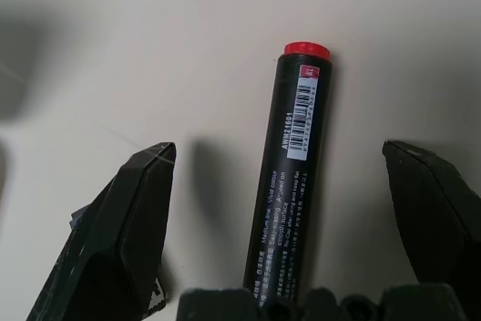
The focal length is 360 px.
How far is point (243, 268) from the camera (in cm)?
12.3
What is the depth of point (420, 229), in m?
0.095
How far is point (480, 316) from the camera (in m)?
0.076
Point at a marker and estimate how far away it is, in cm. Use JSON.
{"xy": [291, 181], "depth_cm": 11.1}
